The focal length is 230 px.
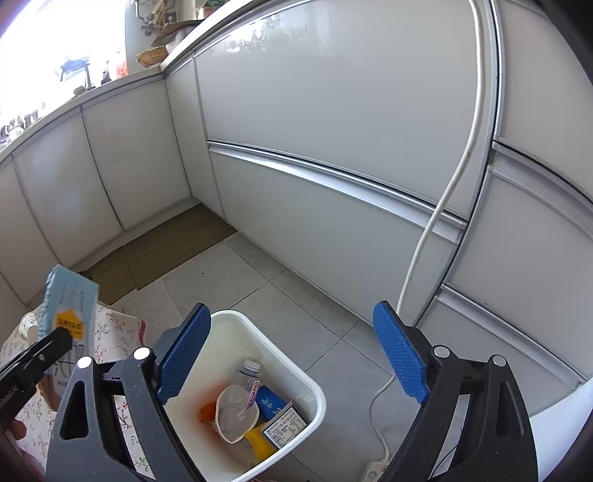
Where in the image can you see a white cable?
(437, 208)

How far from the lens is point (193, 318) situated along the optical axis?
0.299 ft

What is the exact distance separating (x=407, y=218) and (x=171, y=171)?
40.98 inches

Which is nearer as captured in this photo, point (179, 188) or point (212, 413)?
point (212, 413)

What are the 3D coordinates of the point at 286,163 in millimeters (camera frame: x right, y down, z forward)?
(-11, -161, 430)

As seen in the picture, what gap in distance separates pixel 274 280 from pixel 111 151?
2.899 feet

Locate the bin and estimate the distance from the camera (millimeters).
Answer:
(315,393), 228 millimeters

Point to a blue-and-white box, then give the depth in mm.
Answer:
(284, 428), 324 mm

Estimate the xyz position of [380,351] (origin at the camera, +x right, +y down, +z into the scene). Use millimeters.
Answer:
(222, 268, 502)

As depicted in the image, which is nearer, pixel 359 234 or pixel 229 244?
pixel 359 234

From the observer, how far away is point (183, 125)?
75.5cm

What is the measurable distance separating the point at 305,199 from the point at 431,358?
0.397m

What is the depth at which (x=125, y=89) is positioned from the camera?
23.16 inches

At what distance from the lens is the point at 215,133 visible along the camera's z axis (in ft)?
1.916

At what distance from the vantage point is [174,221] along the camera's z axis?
105.7 cm

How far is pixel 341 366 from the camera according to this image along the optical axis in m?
0.489

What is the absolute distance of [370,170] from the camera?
0.299 metres

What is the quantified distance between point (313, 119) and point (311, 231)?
0.233 m

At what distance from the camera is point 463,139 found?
17.6 centimetres

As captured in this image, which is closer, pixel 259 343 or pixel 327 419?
pixel 259 343
